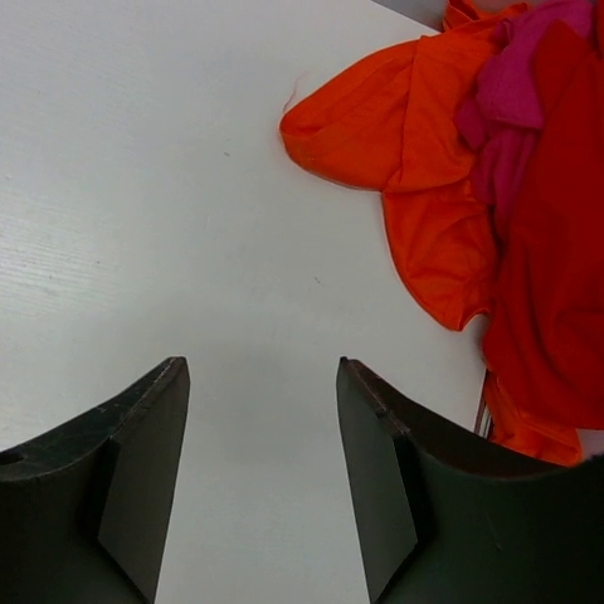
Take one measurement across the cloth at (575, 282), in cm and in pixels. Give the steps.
Actual span ~ 29.2 cm
Opposite edges: (575, 32), (575, 425)
Span in the image = 425 - 32 = 393 px
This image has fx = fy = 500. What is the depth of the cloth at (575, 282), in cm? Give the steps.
Depth = focal length * actual span / span in the image = 500 * 29.2 / 393 = 37.2 cm
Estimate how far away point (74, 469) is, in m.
0.068
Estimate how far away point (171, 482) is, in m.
0.127
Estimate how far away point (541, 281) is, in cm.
36.4
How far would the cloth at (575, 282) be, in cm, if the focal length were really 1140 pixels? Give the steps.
Depth = focal length * actual span / span in the image = 1140 * 29.2 / 393 = 84.7 cm
